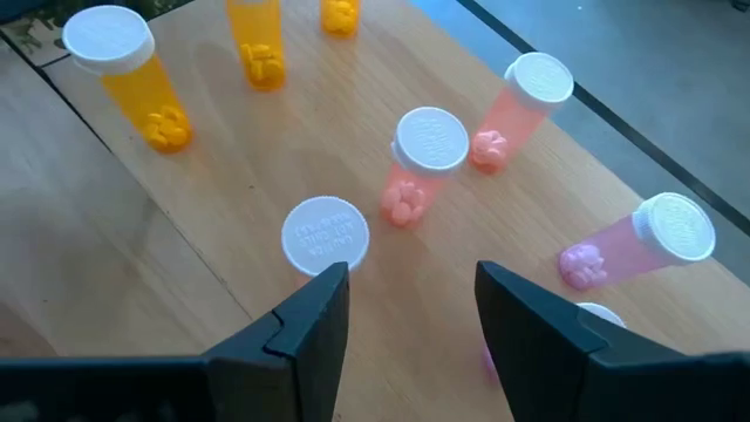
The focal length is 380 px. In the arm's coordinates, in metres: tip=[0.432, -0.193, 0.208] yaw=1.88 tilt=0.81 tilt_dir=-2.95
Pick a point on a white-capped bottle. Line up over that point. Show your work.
White-capped bottle: at (325, 232)
Spot straight below the gripper: (389, 316)
Gap right in the picture: about -0.028 m
Gap up in the picture: about 0.013 m
Picture right, in the arm's axes = (cos(yaw), sin(yaw)) = (cos(1.88), sin(1.88)) = (-0.304, 0.953)
Picture up, in the arm's axes = (-sin(yaw), cos(yaw)) = (-0.953, -0.304)
Move = gap right * picture right + gap up * picture up = -0.028 * (-0.304, 0.953) + 0.013 * (-0.953, -0.304) = (-0.004, -0.031) m
New position = tip + move = (0.432, -0.193) + (-0.004, -0.031) = (0.428, -0.224) m
Distance to move = sqrt((-0.004)^2 + (-0.031)^2) = 0.031 m
Lined up before moving (within 0.02 m)? 0.031 >= 0.02, so no
